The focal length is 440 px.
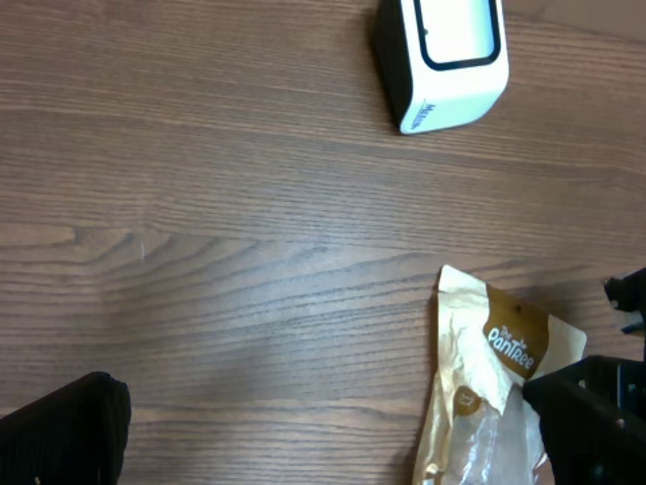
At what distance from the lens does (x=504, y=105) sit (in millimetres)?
422

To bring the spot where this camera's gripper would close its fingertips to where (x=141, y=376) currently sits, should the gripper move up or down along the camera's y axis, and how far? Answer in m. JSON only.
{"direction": "down", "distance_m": 0.060}

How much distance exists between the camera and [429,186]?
1.270 ft

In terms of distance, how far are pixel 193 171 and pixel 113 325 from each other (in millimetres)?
127

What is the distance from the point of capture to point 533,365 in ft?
1.231

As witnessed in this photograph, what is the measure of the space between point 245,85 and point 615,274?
0.388 m

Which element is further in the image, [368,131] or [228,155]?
[368,131]

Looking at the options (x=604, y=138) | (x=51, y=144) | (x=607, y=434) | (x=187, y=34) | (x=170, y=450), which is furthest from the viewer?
(x=604, y=138)

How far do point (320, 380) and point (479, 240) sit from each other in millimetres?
186

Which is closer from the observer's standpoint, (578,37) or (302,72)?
(302,72)

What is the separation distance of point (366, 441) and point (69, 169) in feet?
0.992

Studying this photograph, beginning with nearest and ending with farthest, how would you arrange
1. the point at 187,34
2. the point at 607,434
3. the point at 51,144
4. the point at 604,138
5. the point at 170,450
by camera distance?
the point at 607,434, the point at 170,450, the point at 51,144, the point at 187,34, the point at 604,138

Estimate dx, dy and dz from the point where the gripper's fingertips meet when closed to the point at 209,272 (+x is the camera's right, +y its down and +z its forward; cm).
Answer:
(-8.7, -1.1, 23.7)

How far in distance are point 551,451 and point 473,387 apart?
28.9cm

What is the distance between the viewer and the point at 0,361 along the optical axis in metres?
0.291

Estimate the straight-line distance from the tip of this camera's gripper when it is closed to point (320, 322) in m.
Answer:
0.250

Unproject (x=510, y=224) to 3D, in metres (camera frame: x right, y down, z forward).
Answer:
(0.173, -0.017, 0.399)

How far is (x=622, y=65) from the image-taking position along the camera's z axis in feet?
1.536

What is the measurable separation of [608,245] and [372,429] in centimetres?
29.2

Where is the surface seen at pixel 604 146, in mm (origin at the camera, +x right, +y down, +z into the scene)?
(291, -99, 442)

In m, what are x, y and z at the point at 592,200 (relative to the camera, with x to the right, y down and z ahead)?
(0.268, -0.042, 0.425)

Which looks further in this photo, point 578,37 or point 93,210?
point 578,37

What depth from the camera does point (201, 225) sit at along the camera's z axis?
33.7 cm

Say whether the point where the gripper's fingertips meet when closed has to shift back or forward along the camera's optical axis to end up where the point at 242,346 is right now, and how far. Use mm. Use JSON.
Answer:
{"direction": "forward", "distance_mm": 232}

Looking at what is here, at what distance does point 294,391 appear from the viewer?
1.080 ft

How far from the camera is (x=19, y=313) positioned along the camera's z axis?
299mm

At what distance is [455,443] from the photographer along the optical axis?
34.9 centimetres
